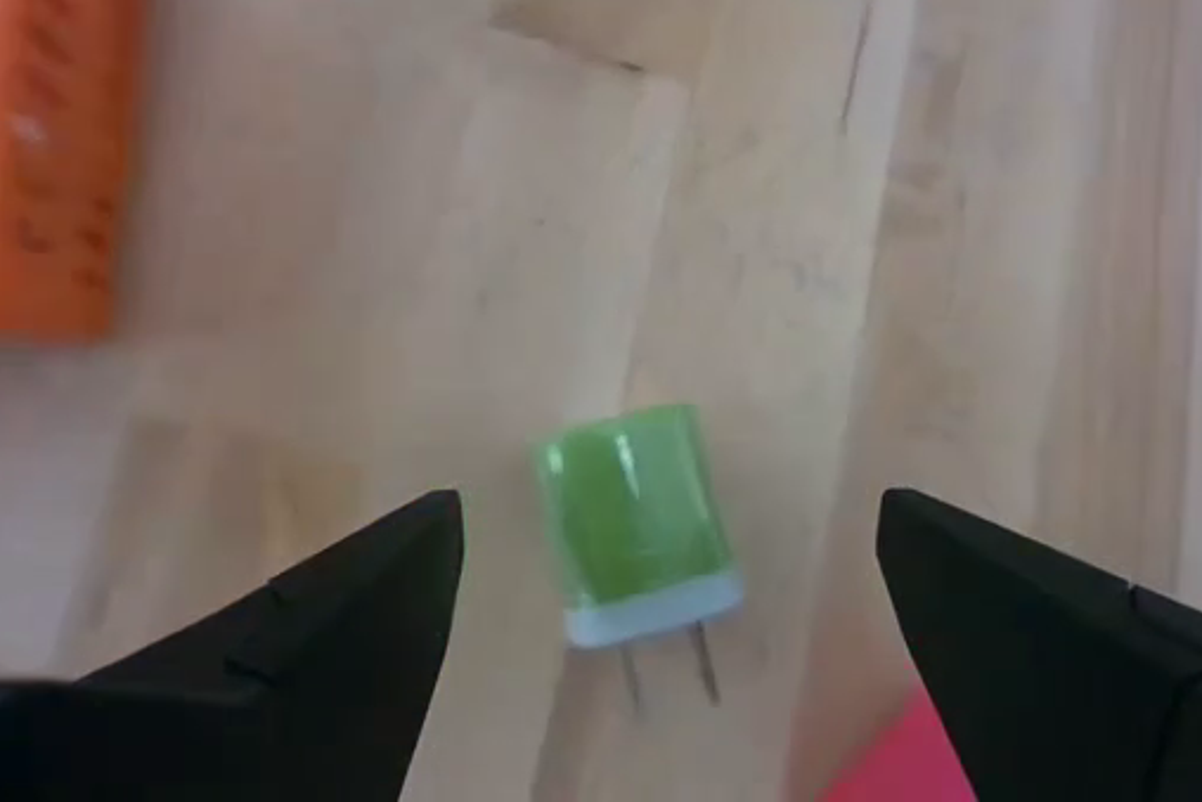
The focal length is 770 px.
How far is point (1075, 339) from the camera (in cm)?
16.2
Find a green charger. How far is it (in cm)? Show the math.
Pixel: (640, 526)
Edge pixels: (565, 572), (731, 545)
Apparent size = √((731 − 565)² + (572 − 545)²) = 168 px
Physical size ≈ 2.7 cm
Depth = focal length × physical size ÷ apparent size = 770 × 2.7 ÷ 168 = 12.4 cm
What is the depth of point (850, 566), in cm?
14.9
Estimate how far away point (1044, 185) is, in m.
0.166
